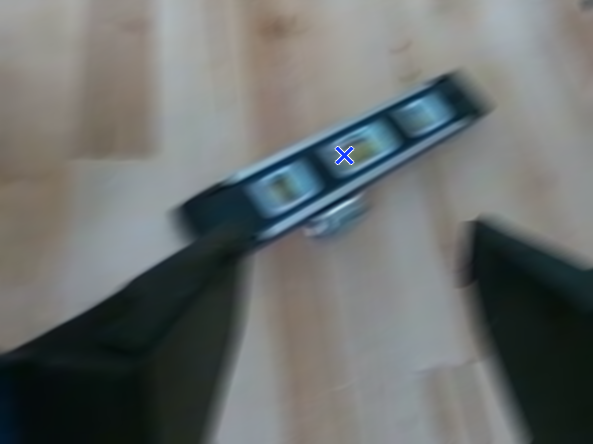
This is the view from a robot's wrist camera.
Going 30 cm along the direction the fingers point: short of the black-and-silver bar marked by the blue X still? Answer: Nope
